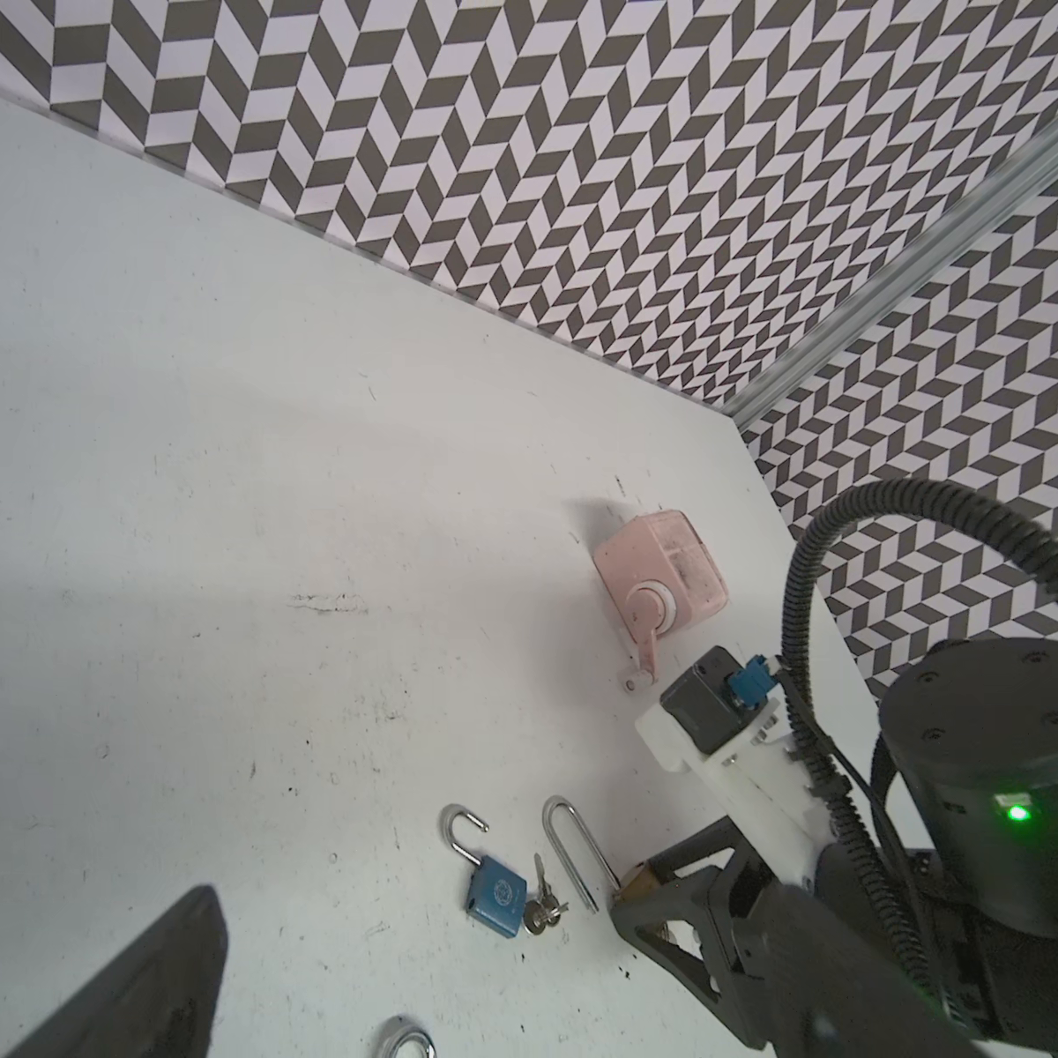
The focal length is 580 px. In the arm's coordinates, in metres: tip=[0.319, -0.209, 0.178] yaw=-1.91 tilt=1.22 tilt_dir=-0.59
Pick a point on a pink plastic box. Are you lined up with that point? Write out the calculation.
Pink plastic box: at (659, 571)
Where the gripper would land if lowered vertically: (215, 1013)
Offset right in the picture ≈ 0.214 m
Offset up in the picture ≈ 0.236 m
Picture right, in the arm's axes = (cos(yaw), sin(yaw)) = (cos(-1.91), sin(-1.91)) = (-0.333, -0.943)
Picture up, in the arm's axes = (-sin(yaw), cos(yaw)) = (0.943, -0.333)
Move = offset right · picture right + offset up · picture up = 0.214 · (-0.333, -0.943) + 0.236 · (0.943, -0.333) = (0.151, -0.280) m
Target = tip + move = (0.319, -0.209) + (0.151, -0.280) = (0.470, -0.489) m
Distance to move = √(0.151² + (-0.280)²) = 0.318 m
Lined up (within 0.02 m)? 0.318 ≥ 0.02, so no
